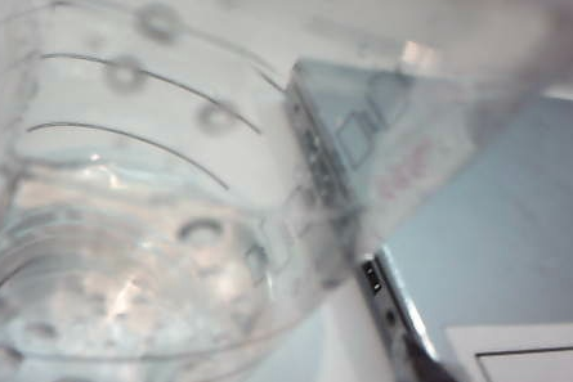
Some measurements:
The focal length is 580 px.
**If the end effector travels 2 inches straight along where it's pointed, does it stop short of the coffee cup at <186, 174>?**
yes

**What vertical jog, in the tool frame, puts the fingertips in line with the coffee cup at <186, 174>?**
1.6 inches down

